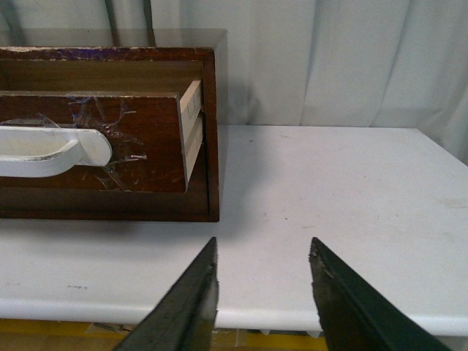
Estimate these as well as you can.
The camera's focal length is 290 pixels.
Prompt: How far is it, along the gripper's heading, from the fingertips to the drawer at column 139, row 139 in millimetres? No need to be exact.
Response: about 120 millimetres

Prompt: Relative to the hand, does the drawer at column 139, row 139 fall on the left or right?
Response: left

